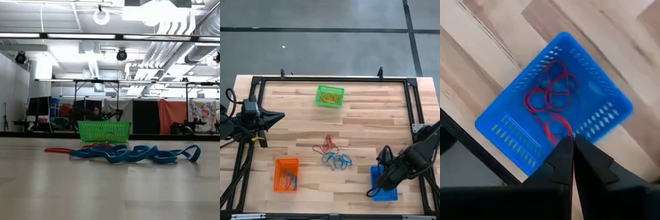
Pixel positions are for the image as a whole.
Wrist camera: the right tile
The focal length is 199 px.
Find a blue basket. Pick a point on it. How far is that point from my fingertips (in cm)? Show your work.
Where the fingertips would meet: pixel (575, 144), depth ~ 10.9 cm
Blue basket: pixel (509, 131), depth ~ 27.3 cm
Ahead = object depth - fingertip depth = 27.3 - 10.9 = 16.4 cm
Right of the fingertips ~ -7.4 cm
Down from the fingertips ~ 1.0 cm
Distance = sqrt(ahead**2 + right**2 + down**2) = sqrt(16.4**2 + (-7.4)**2 + 1.0**2) = 18.0 cm
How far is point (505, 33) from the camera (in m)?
0.258
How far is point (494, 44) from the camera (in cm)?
26.4
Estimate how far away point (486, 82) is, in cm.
28.1
